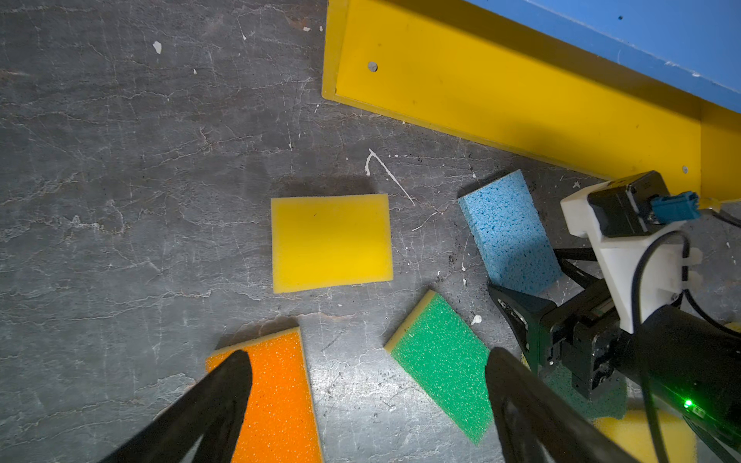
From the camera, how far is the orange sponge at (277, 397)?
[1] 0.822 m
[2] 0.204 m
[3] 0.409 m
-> 2
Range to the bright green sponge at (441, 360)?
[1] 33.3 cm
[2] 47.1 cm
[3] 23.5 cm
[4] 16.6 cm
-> 3
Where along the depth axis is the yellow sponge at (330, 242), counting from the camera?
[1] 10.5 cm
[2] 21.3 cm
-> 2
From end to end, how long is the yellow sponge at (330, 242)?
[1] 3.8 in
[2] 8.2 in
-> 1
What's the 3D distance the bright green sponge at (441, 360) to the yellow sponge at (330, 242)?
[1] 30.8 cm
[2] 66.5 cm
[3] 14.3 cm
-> 3
